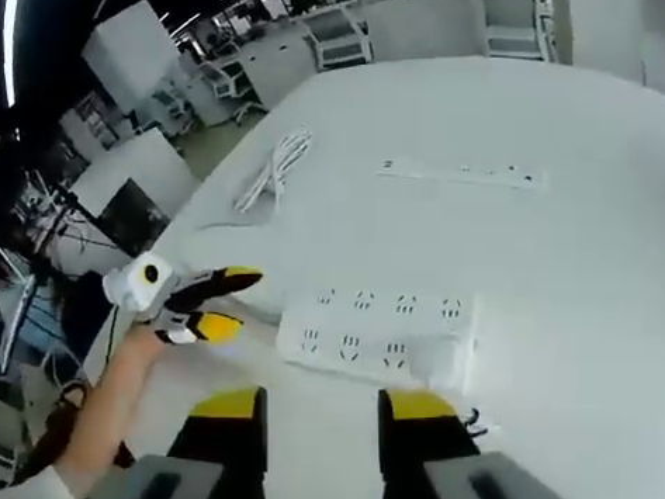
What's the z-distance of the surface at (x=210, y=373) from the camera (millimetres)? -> about 342 mm
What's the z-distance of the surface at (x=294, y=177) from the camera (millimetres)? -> about 549 mm
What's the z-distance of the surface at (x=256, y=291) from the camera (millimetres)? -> about 400 mm
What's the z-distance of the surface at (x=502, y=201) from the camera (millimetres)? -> about 342 mm
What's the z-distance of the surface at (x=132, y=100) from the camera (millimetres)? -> about 3217 mm
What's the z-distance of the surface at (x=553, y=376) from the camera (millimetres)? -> about 200 mm
